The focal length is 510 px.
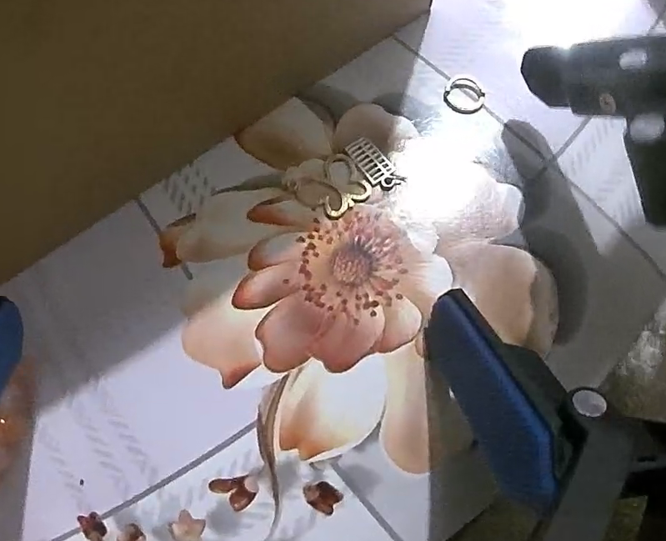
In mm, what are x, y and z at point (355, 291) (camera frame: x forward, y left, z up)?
(131, -6, -5)

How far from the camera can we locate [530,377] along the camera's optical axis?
89mm

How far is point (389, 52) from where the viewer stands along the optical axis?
157 millimetres

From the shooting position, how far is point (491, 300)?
129 millimetres

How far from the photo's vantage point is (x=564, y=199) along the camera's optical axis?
138 mm

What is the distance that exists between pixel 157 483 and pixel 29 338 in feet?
0.18

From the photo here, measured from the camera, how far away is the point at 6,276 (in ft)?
0.42

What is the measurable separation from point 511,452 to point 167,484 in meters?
0.08

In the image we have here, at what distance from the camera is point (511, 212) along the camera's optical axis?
0.449ft

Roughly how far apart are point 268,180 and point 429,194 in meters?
0.04

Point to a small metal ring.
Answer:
(464,92)

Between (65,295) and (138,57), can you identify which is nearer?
(138,57)

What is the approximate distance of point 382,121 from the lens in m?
0.15

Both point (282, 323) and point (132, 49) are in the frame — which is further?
point (282, 323)

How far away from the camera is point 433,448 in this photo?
0.383ft

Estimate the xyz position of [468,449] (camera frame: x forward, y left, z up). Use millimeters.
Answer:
(116, -34, -44)

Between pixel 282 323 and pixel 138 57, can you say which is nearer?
pixel 138 57

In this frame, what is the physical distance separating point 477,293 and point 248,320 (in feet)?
0.19
